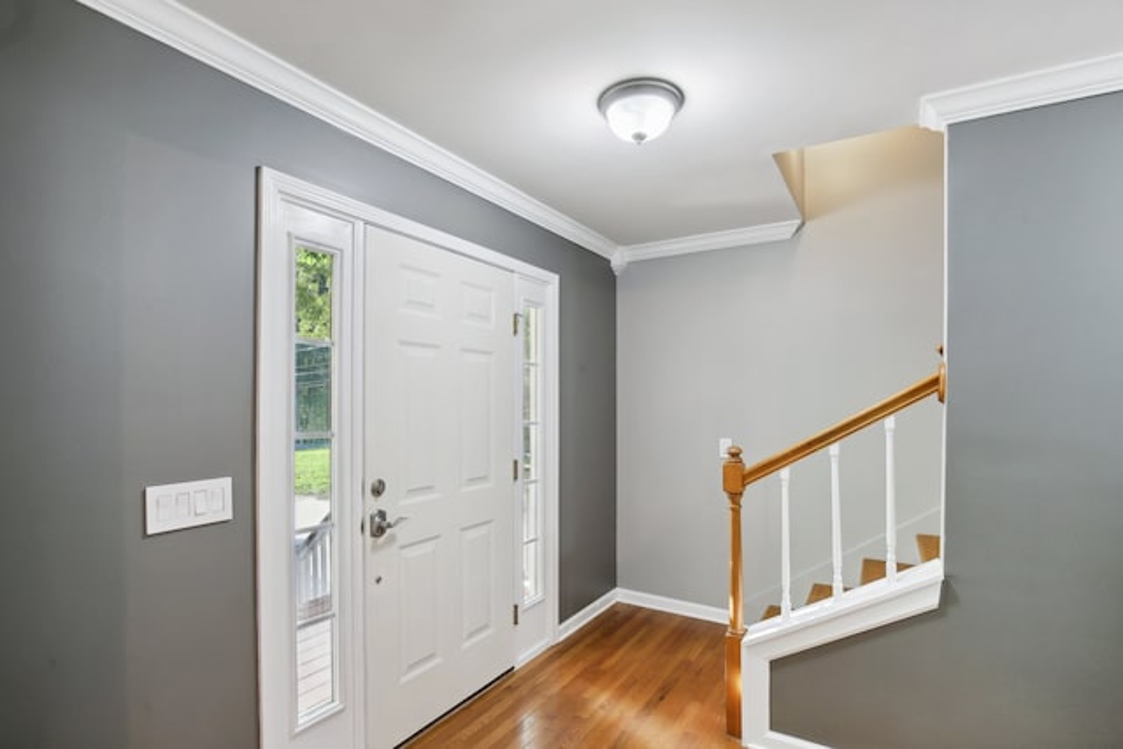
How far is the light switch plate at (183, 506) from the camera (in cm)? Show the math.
Opposite edges: (144, 512), (232, 500)
Real size ≈ 24.4 cm
Size in pixels = √((232 − 144)² + (512 − 500)²) = 89 px
Focal length ≈ 570 px
Distance from the camera = focal length × real size ÷ size in pixels = 570 × 24.4 ÷ 89 = 156.3 cm
